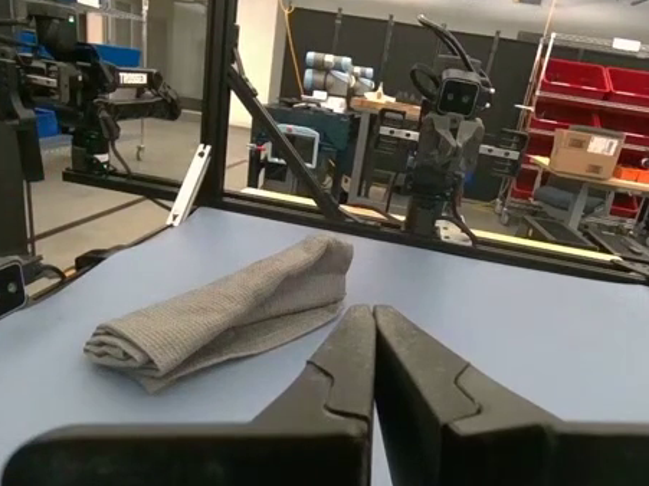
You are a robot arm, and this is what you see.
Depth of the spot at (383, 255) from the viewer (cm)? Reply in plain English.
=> The spot at (383, 255) is at a depth of 68.8 cm.
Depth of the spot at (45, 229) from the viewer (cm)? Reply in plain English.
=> The spot at (45, 229) is at a depth of 275.2 cm.
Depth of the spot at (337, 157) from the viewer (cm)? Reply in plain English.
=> The spot at (337, 157) is at a depth of 248.8 cm.
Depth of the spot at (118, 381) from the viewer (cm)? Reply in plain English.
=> The spot at (118, 381) is at a depth of 35.7 cm.
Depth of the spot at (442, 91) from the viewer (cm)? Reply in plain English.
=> The spot at (442, 91) is at a depth of 57.6 cm.
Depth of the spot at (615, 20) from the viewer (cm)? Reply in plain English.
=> The spot at (615, 20) is at a depth of 365.4 cm.
